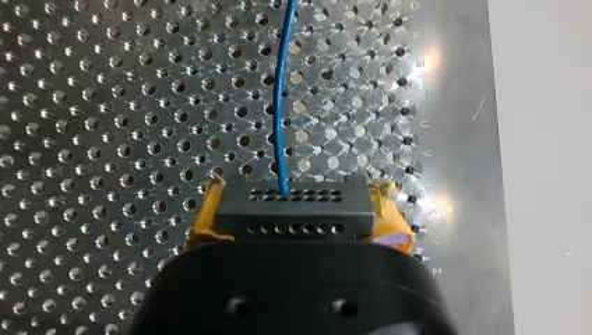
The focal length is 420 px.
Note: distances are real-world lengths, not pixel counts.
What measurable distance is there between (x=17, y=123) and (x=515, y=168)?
0.348 metres

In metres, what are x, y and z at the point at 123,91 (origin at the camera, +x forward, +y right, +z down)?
(0.291, -0.120, -0.061)

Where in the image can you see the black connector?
[293,210]

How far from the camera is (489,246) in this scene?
0.299 m

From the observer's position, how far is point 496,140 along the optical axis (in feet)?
0.977

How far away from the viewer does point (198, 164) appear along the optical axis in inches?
11.42

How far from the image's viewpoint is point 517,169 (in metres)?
0.301

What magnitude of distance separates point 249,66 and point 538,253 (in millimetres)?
244

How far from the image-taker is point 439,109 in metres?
0.296

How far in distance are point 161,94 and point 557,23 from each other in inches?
11.19

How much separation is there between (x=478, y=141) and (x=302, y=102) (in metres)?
0.127

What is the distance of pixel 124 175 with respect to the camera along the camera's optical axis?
290 mm

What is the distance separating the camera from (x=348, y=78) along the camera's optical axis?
29.3 centimetres

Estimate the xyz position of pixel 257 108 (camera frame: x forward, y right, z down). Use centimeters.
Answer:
(29.2, -2.8, -4.9)

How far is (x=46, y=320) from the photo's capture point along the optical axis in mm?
288
